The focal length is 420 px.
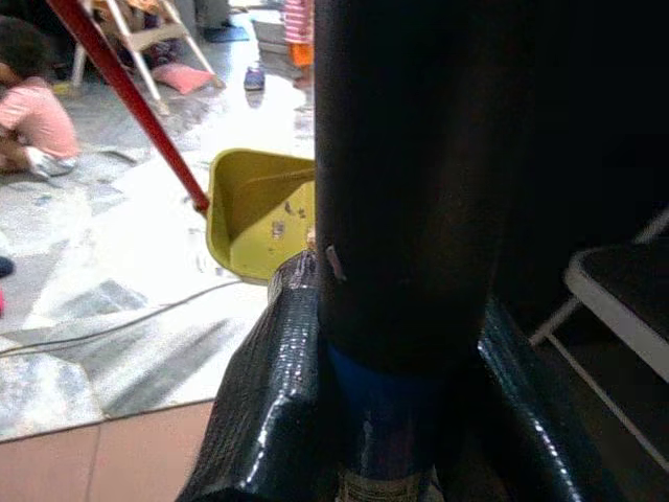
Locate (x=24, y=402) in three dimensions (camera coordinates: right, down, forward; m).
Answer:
(-0.664, 0.335, 0.907)

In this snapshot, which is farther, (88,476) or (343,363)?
(88,476)

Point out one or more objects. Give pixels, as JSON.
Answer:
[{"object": "dustpan", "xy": [261, 215]}]

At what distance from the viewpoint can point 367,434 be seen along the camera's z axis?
2.51 inches

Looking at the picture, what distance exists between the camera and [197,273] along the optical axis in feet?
3.98

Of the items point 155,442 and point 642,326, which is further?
point 155,442

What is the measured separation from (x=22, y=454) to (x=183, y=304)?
438 mm

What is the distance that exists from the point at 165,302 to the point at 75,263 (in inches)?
13.50

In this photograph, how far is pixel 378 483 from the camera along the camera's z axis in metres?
0.07

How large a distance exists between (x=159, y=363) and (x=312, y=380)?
104.5 cm

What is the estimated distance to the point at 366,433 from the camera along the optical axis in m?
0.06

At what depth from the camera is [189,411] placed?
0.90 meters

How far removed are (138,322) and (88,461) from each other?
335 mm

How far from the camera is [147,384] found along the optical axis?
94.4cm

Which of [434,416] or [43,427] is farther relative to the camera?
[43,427]

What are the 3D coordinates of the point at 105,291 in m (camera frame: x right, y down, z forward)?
(-0.627, 0.124, 1.154)

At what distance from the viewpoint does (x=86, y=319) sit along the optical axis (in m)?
1.08

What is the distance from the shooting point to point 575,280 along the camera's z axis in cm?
69.7
